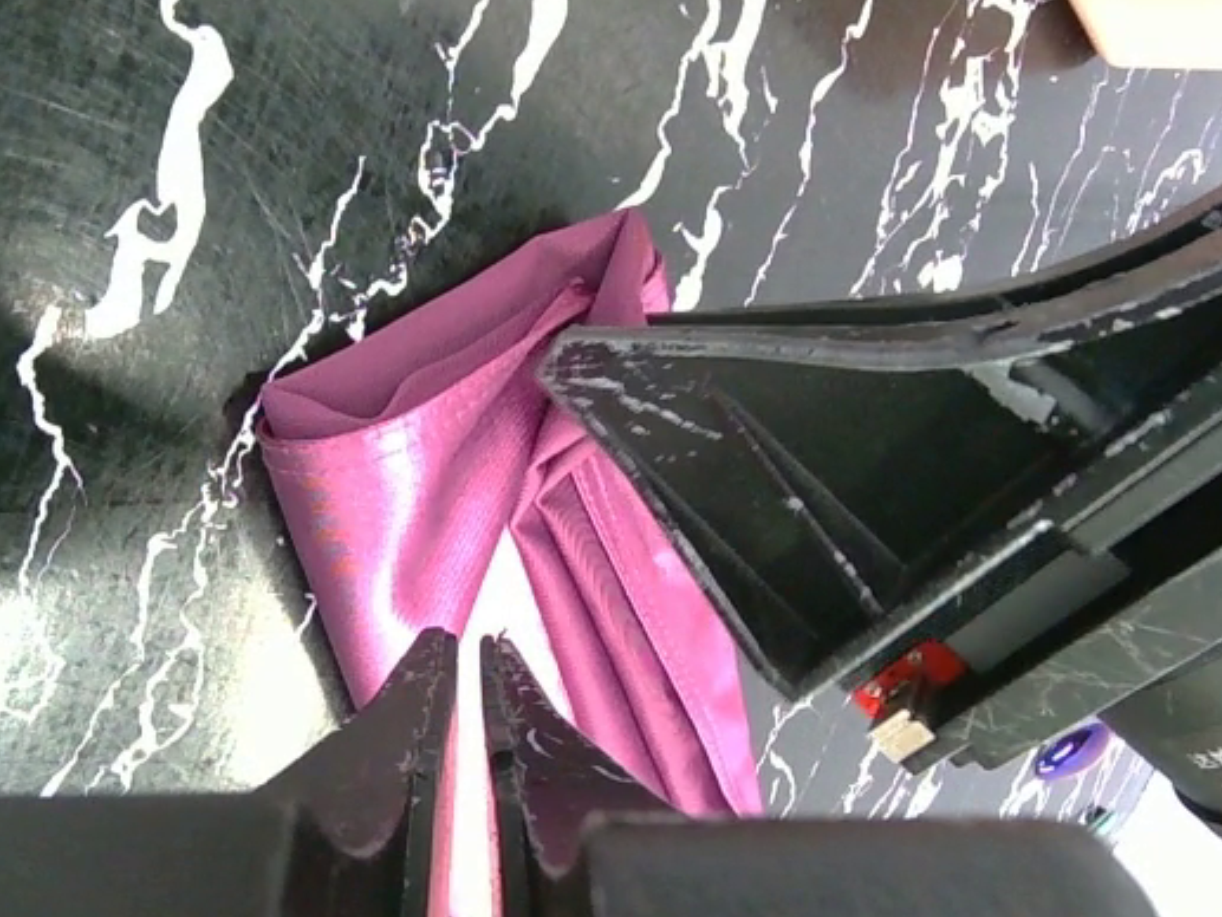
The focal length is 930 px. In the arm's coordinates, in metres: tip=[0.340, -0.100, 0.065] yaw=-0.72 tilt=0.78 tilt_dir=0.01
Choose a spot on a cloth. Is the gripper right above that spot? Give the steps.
Cloth: pixel (426, 469)
Going straight down, the gripper lands at: (431, 628)
Gap right in the picture ≈ 0.001 m
Gap up in the picture ≈ 0.028 m
Picture right, in the arm's axes = (cos(yaw), sin(yaw)) = (cos(-0.72), sin(-0.72)) = (0.752, -0.659)
Picture up, in the arm's axes = (-sin(yaw), cos(yaw)) = (0.659, 0.752)
Move = gap right × picture right + gap up × picture up = 0.001 × (0.752, -0.659) + 0.028 × (0.659, 0.752) = (0.019, 0.020) m
New position = tip + move = (0.340, -0.100) + (0.019, 0.020) = (0.359, -0.080) m
Length of the move = √(0.019² + 0.020²) = 0.028 m
Lined up (within 0.02 m)? 0.028 ≥ 0.02, so no
